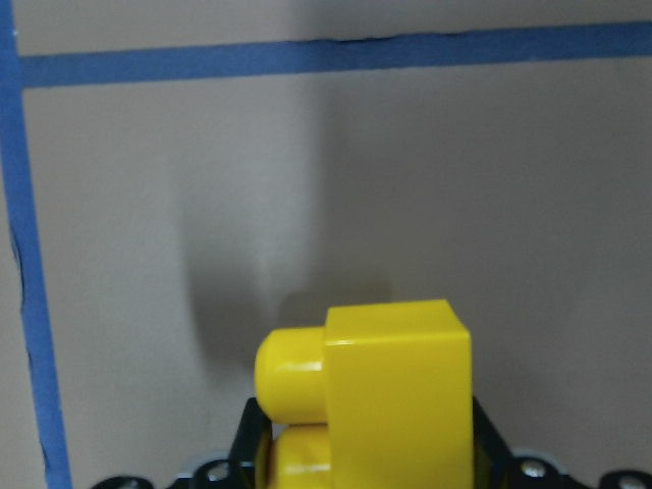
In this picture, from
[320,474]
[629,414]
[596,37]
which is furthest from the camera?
[629,414]

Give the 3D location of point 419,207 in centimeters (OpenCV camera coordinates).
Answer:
(3.1, -1.3, 16.0)

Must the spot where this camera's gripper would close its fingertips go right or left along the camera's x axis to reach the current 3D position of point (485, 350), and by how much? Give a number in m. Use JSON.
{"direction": "right", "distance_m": 0.043}

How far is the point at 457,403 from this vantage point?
0.119 meters

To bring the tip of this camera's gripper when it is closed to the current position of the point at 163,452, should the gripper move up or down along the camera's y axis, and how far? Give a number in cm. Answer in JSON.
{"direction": "down", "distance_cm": 1.9}

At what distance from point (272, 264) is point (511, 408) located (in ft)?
0.328

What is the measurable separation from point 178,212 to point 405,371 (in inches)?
3.67

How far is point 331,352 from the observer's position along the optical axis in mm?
120

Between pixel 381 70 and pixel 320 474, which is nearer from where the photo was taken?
pixel 320 474

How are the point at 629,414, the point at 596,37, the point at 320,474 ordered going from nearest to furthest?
1. the point at 320,474
2. the point at 596,37
3. the point at 629,414

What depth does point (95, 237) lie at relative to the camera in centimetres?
16.4

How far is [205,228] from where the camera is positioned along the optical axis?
6.39 inches

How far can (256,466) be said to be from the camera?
12.0 centimetres

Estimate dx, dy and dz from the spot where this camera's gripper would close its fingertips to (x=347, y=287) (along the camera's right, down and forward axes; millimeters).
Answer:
(-6, -43, 4)

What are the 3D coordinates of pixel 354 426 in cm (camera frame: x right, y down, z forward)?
(0.6, 4.6, 12.1)

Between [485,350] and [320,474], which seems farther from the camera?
[485,350]

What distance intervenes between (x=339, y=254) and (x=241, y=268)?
0.034 metres

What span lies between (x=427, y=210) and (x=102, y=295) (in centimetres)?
11.8

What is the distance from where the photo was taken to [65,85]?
0.512ft

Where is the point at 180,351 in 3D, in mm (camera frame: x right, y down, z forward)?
(-53, 38, 170)

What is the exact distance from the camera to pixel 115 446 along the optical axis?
0.176 meters

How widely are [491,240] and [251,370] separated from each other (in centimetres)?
9.6

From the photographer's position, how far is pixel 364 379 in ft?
0.393

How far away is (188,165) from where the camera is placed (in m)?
0.159

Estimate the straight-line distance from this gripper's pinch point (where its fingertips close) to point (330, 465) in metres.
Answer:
0.035

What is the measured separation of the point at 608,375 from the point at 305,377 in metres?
0.112
